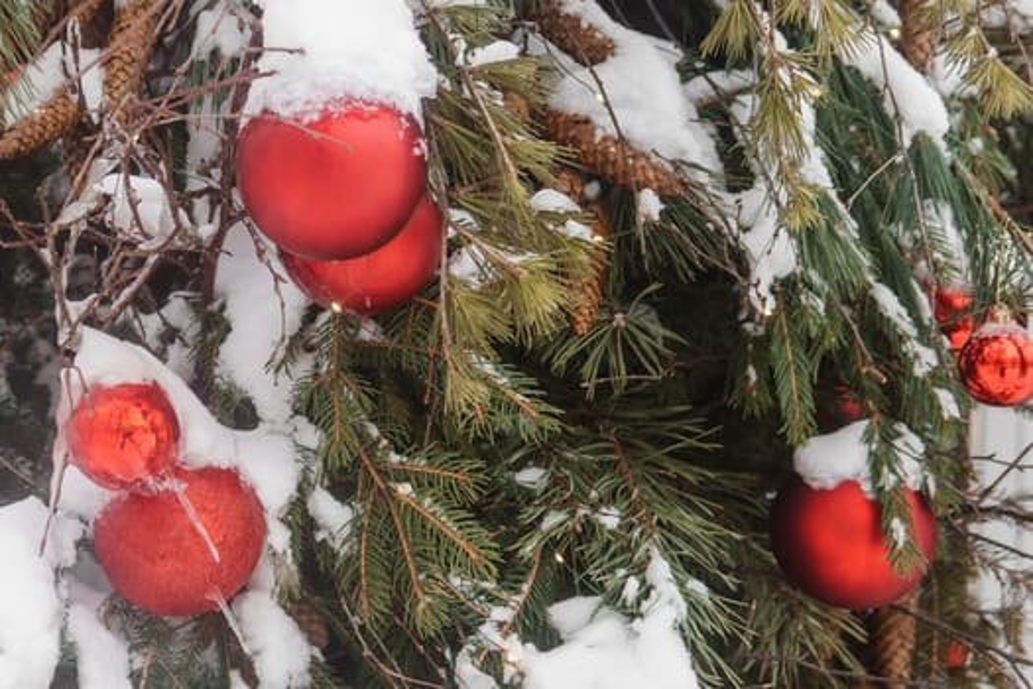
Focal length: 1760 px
How far should the jaws open to grab the red christmas ball ornament @ column 331, row 178 in inches? Just the number.
3.7
What is the direct line distance between the brown pine cone @ column 612, row 156 and the red christmas ball ornament @ column 331, row 178 in inches? Just the number.
9.8
what depth is the brown pine cone @ column 612, row 156 at
Give it in inches. Just the number.
41.9
